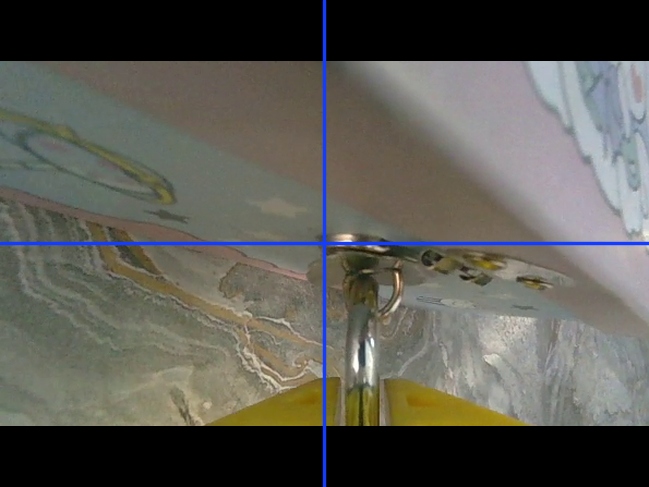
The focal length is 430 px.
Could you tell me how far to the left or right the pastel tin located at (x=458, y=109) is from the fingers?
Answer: For the pastel tin located at (x=458, y=109): 0.8 cm to the right.
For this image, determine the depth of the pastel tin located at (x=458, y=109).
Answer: Somewhere near 3.7 cm.
